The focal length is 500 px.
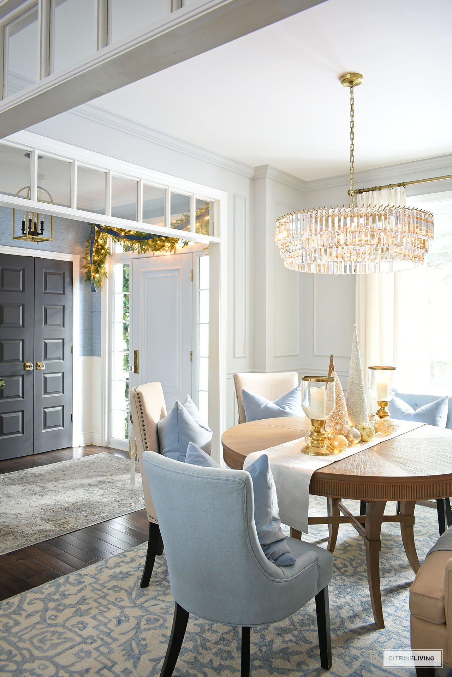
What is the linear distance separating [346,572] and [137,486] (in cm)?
212

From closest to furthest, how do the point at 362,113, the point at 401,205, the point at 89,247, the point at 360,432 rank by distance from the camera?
the point at 360,432 → the point at 362,113 → the point at 401,205 → the point at 89,247

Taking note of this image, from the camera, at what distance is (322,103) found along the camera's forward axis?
336 centimetres

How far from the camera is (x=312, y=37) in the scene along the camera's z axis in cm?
257

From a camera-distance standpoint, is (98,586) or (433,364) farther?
(433,364)

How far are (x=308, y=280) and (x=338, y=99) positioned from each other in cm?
220

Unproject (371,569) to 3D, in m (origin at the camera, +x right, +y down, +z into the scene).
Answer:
(0.66, 1.05, 2.27)

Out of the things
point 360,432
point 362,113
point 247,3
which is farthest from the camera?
point 362,113

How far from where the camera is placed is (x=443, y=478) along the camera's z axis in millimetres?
1972

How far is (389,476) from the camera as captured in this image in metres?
1.95

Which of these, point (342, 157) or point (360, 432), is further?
point (342, 157)

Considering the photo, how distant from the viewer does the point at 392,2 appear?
7.47ft

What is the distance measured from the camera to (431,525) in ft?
11.3

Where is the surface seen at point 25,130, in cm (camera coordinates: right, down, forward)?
(-121, -126, 300)

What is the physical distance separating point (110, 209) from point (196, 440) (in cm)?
181

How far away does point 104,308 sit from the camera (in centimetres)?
589

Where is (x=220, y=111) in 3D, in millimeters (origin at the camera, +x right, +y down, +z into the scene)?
(-38, -1593, 3492)

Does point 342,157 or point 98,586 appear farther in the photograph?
point 342,157

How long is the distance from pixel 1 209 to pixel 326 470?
4.51 m

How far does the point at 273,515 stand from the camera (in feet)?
5.71

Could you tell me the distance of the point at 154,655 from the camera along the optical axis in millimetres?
2025

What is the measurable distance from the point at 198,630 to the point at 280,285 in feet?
11.1

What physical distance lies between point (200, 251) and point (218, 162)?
0.90 m
